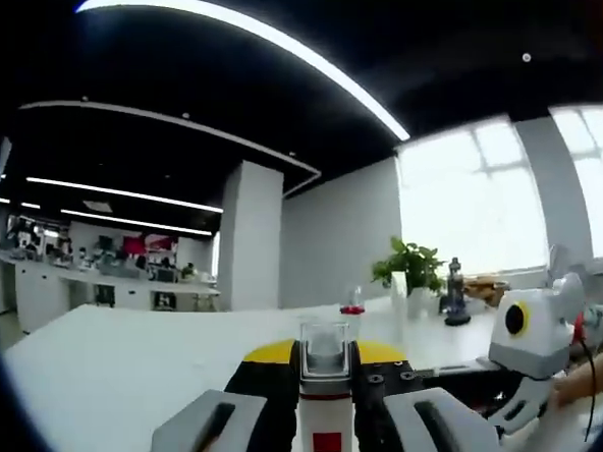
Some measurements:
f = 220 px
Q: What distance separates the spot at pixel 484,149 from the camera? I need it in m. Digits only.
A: 1.625
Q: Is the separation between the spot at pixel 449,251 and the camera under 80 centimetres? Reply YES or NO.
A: NO
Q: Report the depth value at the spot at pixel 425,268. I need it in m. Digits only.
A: 0.829
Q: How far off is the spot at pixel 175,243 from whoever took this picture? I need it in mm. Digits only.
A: 4447
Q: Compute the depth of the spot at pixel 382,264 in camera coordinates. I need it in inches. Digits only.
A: 38.6
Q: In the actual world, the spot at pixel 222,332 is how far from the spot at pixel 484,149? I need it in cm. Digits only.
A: 274.6
